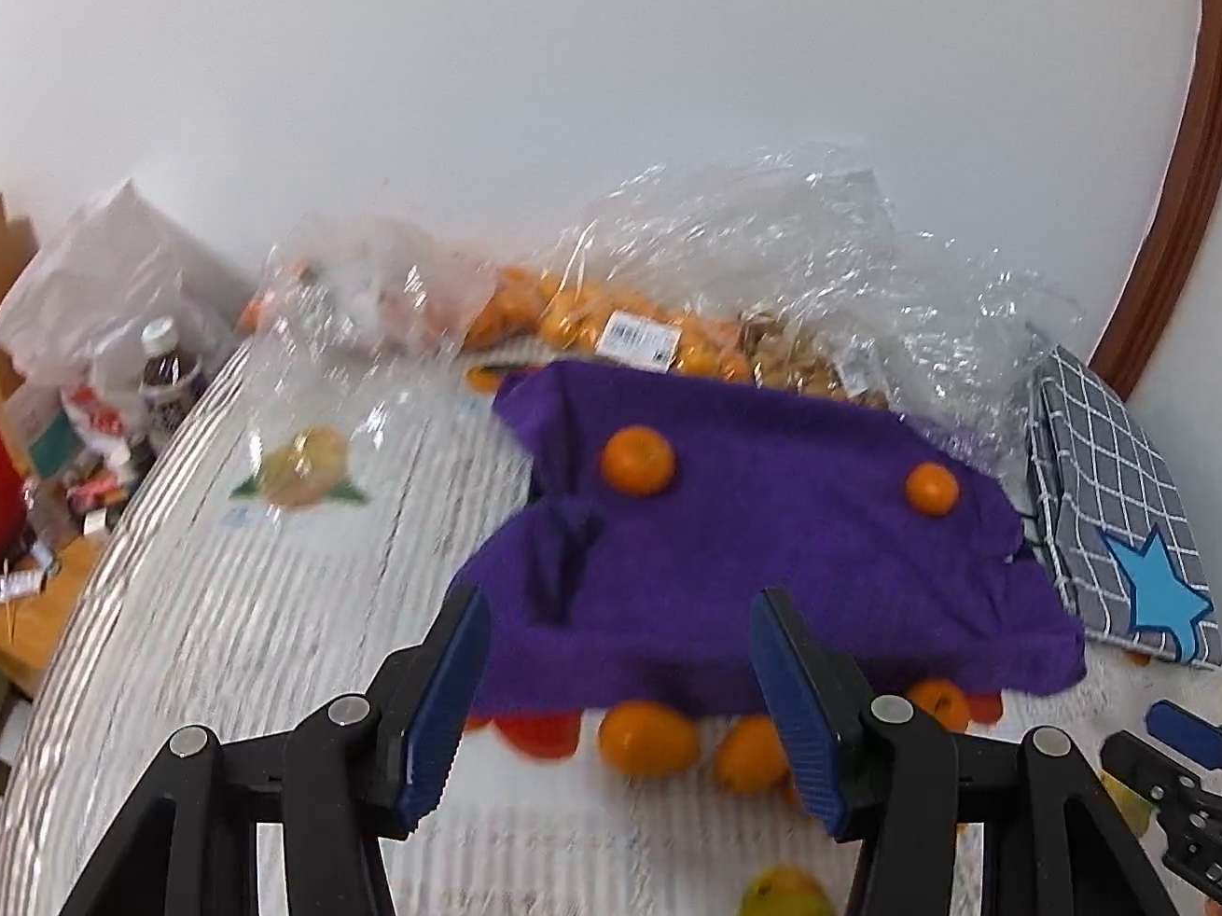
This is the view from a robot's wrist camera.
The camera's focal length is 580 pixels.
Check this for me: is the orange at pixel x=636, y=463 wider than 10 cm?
No

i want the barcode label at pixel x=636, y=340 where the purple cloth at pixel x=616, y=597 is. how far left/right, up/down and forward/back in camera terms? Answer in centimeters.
left by 1.5, down by 15.6, back by 15.2

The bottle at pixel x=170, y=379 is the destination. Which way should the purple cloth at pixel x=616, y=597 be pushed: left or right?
left

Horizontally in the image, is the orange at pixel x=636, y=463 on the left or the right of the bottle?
right

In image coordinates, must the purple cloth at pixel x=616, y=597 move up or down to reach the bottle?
up

